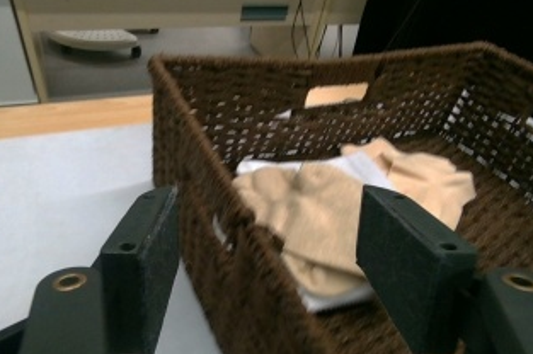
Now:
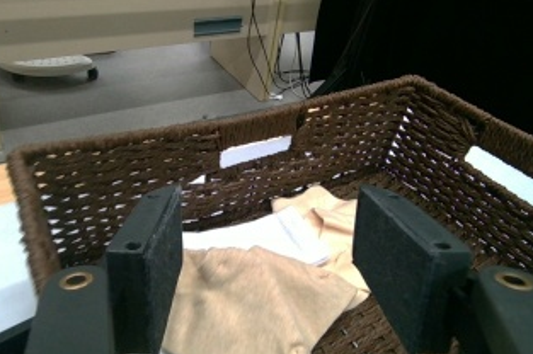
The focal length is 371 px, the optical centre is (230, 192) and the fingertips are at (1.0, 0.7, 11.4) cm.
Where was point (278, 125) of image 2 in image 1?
[360, 72]
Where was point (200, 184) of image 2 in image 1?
[285, 118]
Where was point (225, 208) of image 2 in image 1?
[300, 148]
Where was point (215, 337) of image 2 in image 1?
[309, 231]
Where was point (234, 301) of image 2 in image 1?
[325, 206]
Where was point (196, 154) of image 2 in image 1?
[288, 88]
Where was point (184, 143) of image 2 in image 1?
[282, 76]
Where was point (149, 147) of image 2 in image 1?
[253, 73]
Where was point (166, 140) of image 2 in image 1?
[268, 69]
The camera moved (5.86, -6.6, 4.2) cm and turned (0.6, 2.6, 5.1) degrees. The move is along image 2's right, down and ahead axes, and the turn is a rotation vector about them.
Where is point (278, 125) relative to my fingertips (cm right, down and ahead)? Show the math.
Match in image 1: (360, 72)
Lens distortion: small
Without the rotation = (360, 72) rotated by (-0.6, -2.6, -5.1) degrees = (330, 68)
Parallax in y = 68 − 125 = -57 px
Pixels from centre = 68 − 192 = -124 px
Depth = (focal length × move down − pixels from centre × move ahead) / parallax = (371 × (-6.6) − (-124) × 4.2) / (-57) = (-2448.6 − (-520.8)) / (-57) = -1927.8 / (-57) = 33.8 cm
Right of the camera = (x − centre x) × depth / focal length = (278 − 230) × 33.8 / 371 = 4.4 cm
Down from the camera = (y − centre y) × depth / focal length = (125 − 192) × 33.8 / 371 = -6.1 cm
From the fingertips = (right, down, depth) − fingertips = (4.4, -6.1, 33.8) − (1.0, 0.7, 11.4) = (3.4, -6.8, 22.4) cm
Between the fingers? no
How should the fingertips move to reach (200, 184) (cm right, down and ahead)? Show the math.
Match in image 1: (285, 118)
Lens distortion: small
Without the rotation = (285, 118) rotated by (-0.6, -2.6, -5.1) degrees = (261, 119)
Parallax in y = 119 − 184 = -65 px
Pixels from centre = 119 − 192 = -73 px
Depth = (focal length × move down − pixels from centre × move ahead) / parallax = (371 × (-6.6) − (-73) × 4.2) / (-65) = (-2448.6 − (-306.6)) / (-65) = -2142 / (-65) = 33.0 cm
Right of the camera = (x − centre x) × depth / focal length = (200 − 230) × 33.0 / 371 = -2.7 cm
Down from the camera = (y − centre y) × depth / focal length = (184 − 192) × 33.0 / 371 = -0.7 cm
From the fingertips = (right, down, depth) − fingertips = (-2.7, -0.7, 33.0) − (1.0, 0.7, 11.4) = (-3.7, -1.4, 21.6) cm
Between the fingers? no
